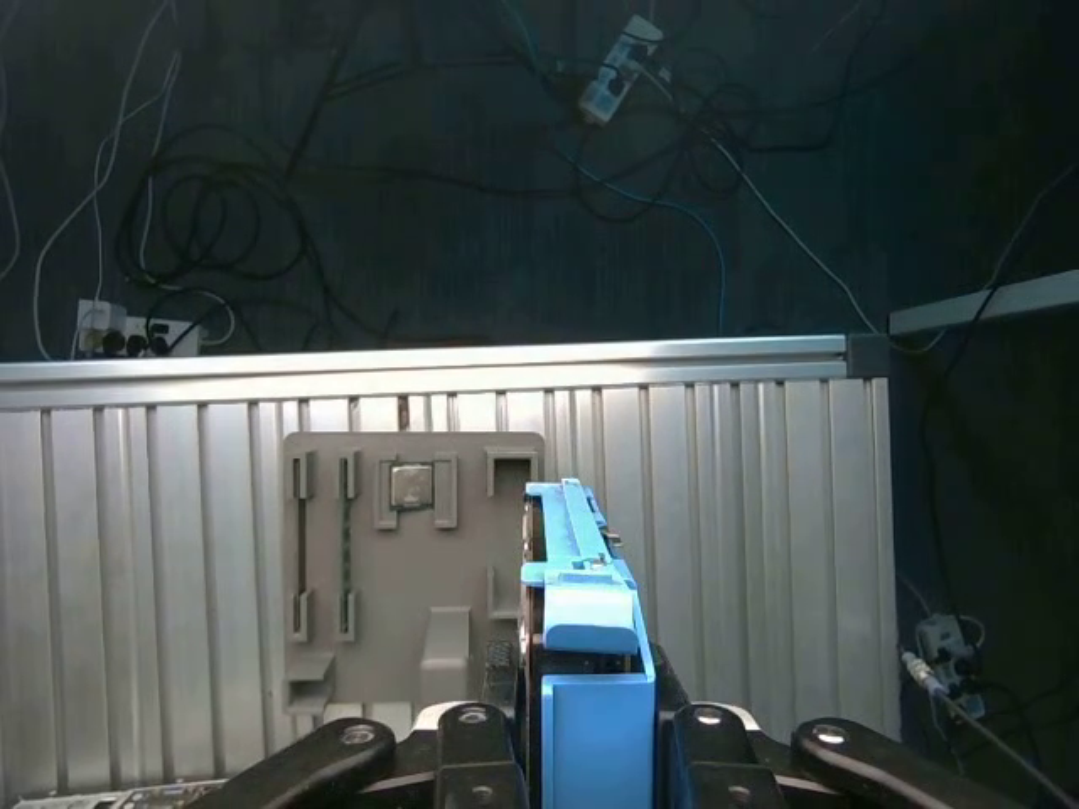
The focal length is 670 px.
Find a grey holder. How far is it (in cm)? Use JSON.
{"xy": [422, 572], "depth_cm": 53.5}
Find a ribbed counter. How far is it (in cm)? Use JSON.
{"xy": [167, 557], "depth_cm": 52.9}
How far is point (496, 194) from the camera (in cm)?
139.1
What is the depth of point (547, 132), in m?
1.396
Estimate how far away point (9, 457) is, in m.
0.518
